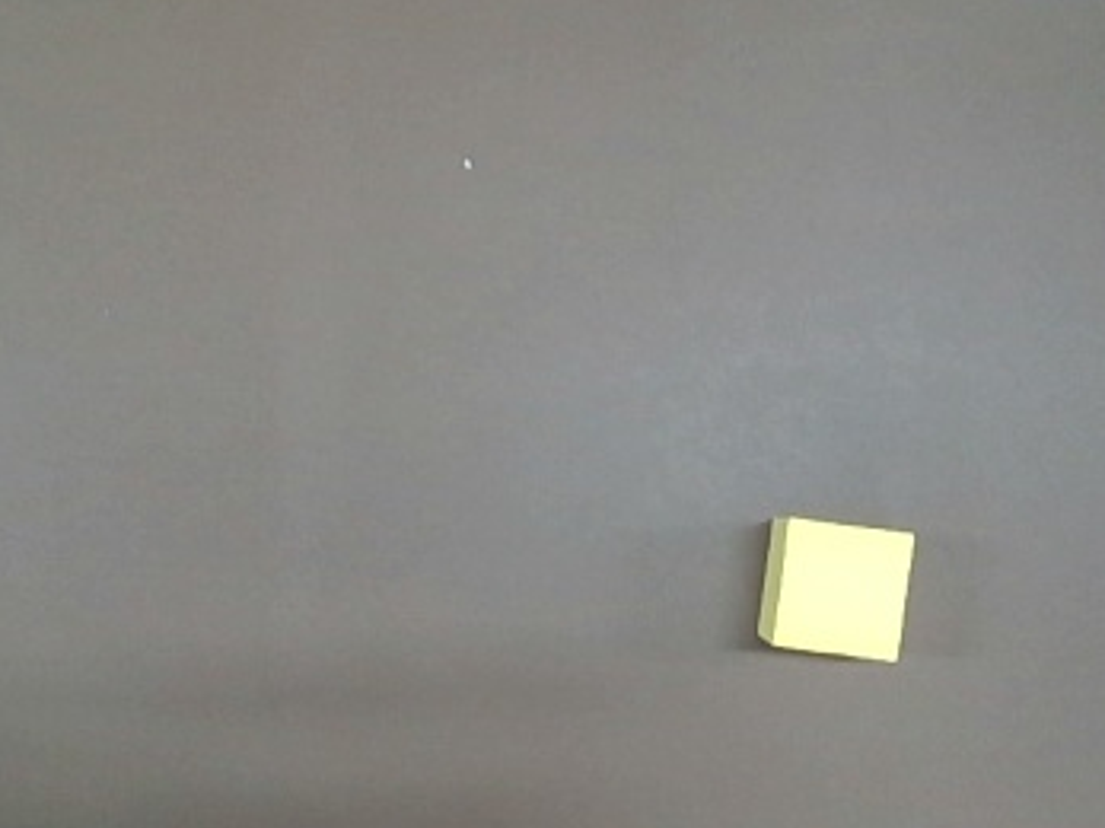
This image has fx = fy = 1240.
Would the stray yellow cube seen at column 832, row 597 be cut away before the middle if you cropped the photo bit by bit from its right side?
yes
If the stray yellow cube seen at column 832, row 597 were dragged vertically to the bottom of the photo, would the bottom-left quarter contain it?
no
